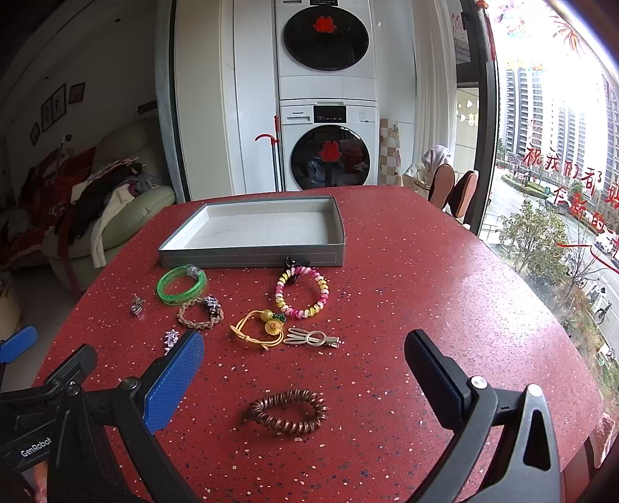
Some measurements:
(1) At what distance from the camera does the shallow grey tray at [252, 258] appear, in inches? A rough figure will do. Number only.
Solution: 13
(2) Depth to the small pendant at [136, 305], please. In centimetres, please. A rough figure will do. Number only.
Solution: 26
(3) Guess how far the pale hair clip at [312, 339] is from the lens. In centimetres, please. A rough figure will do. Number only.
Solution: 22
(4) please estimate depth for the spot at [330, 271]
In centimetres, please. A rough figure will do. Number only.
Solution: 32
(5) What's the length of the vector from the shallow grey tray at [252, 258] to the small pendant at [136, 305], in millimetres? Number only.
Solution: 180
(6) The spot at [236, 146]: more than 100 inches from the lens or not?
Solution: no
